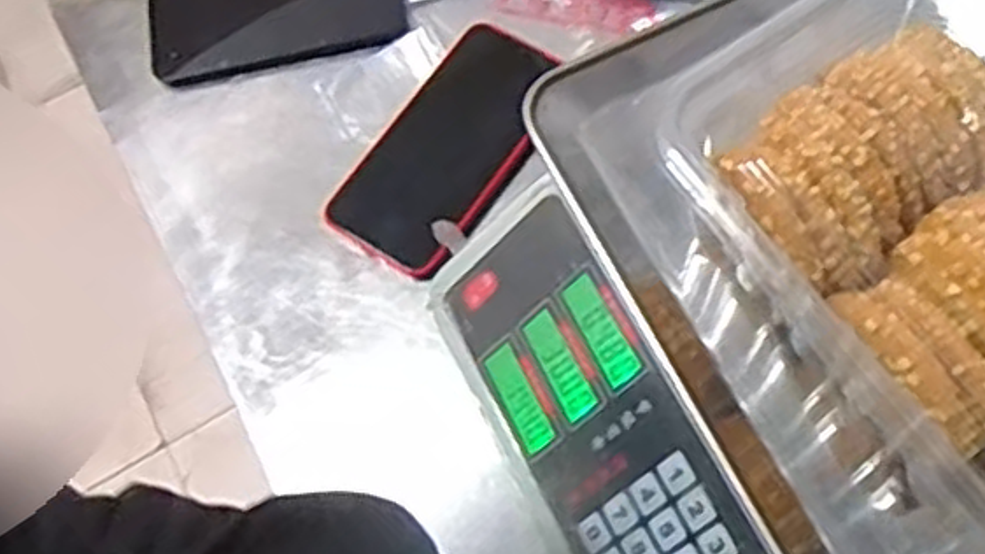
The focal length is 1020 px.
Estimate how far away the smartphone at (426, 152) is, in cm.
61.7
